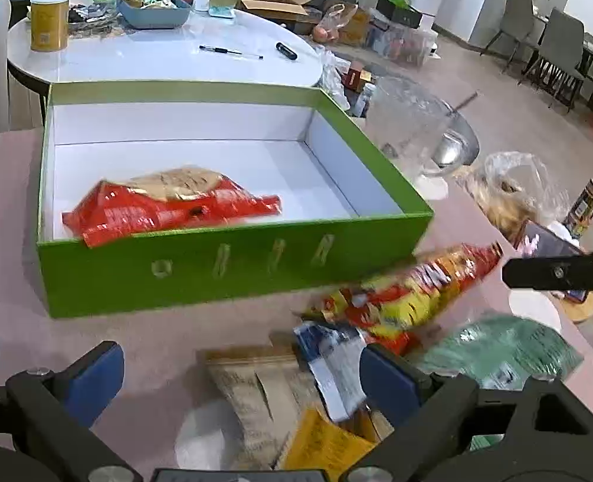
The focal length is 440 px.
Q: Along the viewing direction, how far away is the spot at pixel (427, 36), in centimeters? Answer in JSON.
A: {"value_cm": 272.6}
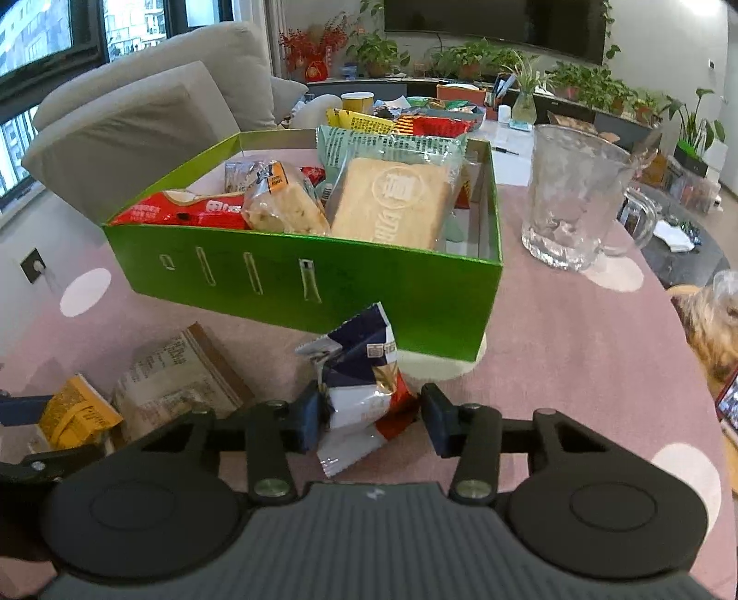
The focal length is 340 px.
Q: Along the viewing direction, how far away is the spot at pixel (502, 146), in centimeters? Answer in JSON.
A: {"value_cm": 77.6}
